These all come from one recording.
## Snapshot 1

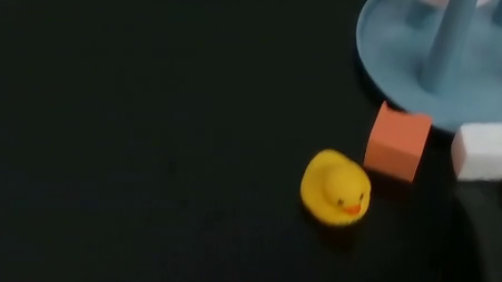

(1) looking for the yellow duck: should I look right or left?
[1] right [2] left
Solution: 1
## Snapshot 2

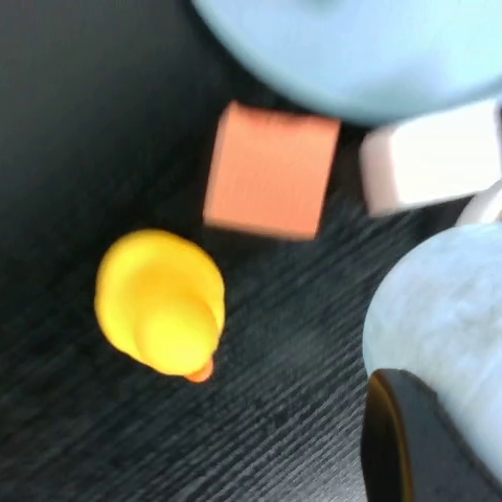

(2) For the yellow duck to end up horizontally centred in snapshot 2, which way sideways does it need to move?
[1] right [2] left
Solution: 1
